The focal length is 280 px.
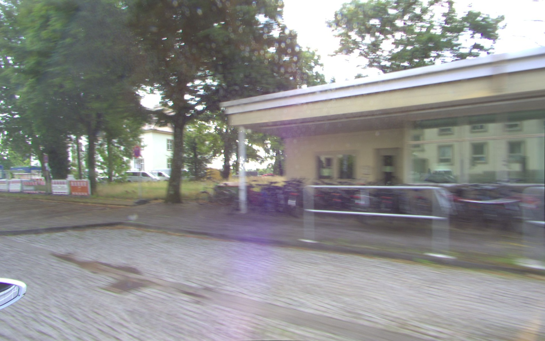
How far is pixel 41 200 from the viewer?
16999 millimetres

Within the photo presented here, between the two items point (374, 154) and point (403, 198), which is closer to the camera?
point (403, 198)

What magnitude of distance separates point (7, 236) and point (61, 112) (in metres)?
13.6

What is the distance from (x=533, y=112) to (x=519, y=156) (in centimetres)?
388

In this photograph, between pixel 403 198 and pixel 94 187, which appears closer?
pixel 403 198

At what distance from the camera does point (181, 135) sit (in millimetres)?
13557

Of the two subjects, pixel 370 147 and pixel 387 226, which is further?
pixel 370 147

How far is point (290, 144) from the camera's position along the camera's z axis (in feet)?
43.3

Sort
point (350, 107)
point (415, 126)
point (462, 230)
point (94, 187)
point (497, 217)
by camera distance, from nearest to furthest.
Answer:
point (497, 217) < point (462, 230) < point (350, 107) < point (415, 126) < point (94, 187)

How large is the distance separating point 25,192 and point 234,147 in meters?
23.5

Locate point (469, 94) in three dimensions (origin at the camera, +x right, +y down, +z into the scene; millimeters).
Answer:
(4520, -1785, 6407)

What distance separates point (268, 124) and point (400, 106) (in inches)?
170

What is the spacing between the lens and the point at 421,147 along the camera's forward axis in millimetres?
8753

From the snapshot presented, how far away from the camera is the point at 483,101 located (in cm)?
673

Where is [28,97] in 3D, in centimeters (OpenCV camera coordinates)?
(-1059, -325, 1209)

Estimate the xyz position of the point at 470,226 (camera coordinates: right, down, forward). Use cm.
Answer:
(494, 122, 697)

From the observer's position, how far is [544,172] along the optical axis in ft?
28.5

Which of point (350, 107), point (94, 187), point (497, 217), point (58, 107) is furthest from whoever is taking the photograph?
point (94, 187)

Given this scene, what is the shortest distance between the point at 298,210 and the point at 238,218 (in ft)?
6.35

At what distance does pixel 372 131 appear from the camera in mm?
11283

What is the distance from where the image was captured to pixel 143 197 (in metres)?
15.9

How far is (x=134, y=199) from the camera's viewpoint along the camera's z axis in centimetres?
1575

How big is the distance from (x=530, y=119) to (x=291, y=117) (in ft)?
25.8
